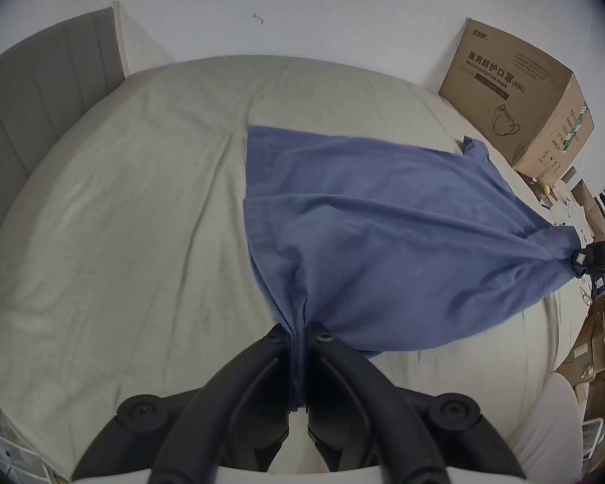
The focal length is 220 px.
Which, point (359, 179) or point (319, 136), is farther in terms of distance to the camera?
point (319, 136)

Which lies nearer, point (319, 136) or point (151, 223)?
point (151, 223)

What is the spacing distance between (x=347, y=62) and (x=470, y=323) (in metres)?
1.004

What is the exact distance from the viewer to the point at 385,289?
7.26 inches

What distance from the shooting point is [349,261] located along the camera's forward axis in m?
0.190

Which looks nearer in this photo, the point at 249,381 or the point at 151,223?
the point at 249,381

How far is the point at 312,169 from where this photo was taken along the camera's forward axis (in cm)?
26.2

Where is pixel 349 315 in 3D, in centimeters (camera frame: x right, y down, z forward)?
(3.7, 5.9, 16.5)

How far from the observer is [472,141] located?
1.354 ft

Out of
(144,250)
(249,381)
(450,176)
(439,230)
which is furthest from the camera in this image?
(450,176)

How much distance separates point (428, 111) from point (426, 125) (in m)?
0.152

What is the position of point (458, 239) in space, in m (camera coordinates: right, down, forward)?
(0.199, -0.001, 0.230)

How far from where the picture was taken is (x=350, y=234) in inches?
8.02

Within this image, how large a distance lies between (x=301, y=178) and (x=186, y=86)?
473 millimetres

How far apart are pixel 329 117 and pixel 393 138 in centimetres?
13.2

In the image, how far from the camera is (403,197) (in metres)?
0.256

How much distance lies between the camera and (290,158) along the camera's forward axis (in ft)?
0.887

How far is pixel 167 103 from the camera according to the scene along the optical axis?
1.159 ft

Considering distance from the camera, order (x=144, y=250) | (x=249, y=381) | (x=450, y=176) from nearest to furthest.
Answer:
1. (x=249, y=381)
2. (x=144, y=250)
3. (x=450, y=176)

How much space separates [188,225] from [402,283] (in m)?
0.223

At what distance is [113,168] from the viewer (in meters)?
0.238

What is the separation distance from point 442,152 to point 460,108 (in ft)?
2.432

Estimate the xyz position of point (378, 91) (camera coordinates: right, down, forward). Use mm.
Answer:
(239, -462, 536)
